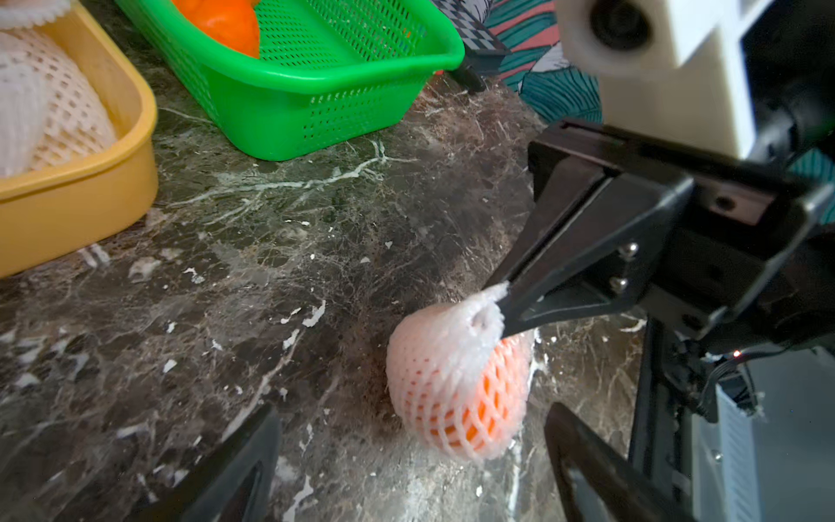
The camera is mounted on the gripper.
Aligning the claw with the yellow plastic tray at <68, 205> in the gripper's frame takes 16 centimeters to the left and 5 centimeters up.
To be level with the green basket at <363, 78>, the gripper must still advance 16 centimeters.
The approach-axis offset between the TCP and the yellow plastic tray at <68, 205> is 7 centimeters.
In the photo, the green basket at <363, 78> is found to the left of the gripper.
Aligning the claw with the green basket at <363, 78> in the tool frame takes 3 centimeters to the left and 10 centimeters up.
